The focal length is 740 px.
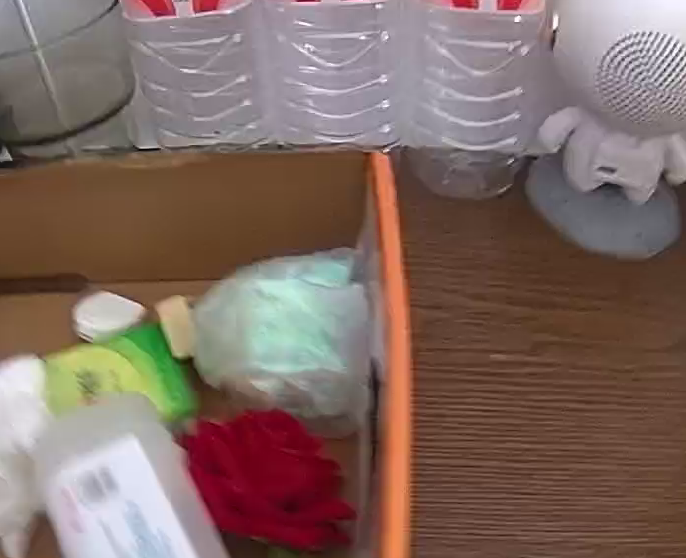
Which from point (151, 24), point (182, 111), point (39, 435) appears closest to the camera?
point (39, 435)

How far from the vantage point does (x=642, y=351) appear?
303 mm

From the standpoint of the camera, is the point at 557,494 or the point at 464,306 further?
the point at 464,306

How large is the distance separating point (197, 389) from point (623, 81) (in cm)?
21.8

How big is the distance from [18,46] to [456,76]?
0.208 m

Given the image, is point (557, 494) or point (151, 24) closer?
point (557, 494)

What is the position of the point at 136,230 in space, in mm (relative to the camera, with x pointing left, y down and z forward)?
(87, -22, 305)

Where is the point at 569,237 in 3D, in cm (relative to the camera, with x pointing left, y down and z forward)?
(-11.1, -2.3, 35.1)

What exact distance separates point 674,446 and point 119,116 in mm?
285

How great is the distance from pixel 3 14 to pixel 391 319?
0.855ft

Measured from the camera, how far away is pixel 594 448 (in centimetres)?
26.9

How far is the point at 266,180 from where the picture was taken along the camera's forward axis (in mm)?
286

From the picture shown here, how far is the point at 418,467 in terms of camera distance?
0.265m

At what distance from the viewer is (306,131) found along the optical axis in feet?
1.127

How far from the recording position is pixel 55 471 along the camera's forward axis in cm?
18.9

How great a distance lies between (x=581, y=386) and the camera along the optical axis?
0.290 metres

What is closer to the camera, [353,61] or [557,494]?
[557,494]

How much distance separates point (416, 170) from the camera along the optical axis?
1.208 ft

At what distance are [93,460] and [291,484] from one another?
6.4cm

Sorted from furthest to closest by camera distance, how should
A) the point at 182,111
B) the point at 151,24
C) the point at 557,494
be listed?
the point at 182,111, the point at 151,24, the point at 557,494

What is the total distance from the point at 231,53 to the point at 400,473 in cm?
20.7

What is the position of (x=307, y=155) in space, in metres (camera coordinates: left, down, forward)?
(0.012, -0.047, 0.279)

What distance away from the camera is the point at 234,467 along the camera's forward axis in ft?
0.740
